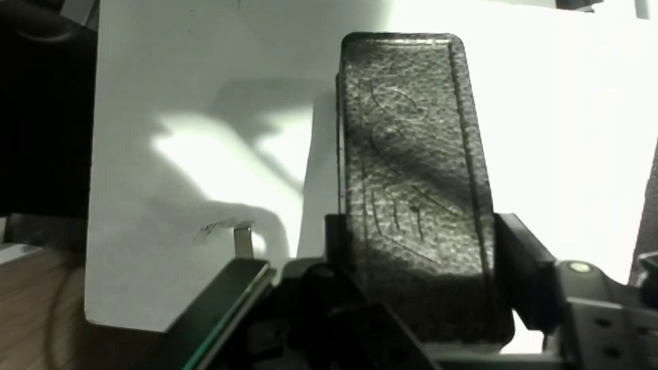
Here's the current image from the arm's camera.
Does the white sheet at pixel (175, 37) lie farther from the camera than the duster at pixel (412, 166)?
yes
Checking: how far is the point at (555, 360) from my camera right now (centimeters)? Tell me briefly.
In camera coordinates, the point at (555, 360) has a depth of 9.5 centimeters.
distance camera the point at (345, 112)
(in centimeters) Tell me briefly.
The depth of the point at (345, 112) is 17.3 centimeters.
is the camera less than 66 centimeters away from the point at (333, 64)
yes
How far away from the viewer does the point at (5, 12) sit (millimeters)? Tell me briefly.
The z-distance from the camera to the point at (5, 12) is 287 millimeters.
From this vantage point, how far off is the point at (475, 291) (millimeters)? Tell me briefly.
The point at (475, 291) is at a depth of 146 millimeters.
